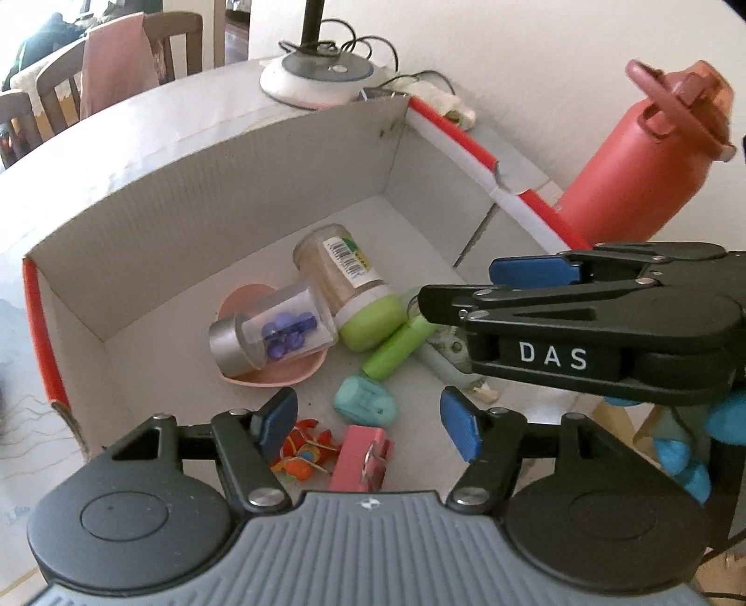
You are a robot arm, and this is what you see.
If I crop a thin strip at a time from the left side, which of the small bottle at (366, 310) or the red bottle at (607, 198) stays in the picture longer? the red bottle
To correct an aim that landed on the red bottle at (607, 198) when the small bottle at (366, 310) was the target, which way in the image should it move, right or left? left
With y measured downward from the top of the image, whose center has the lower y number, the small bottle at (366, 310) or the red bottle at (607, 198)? the red bottle
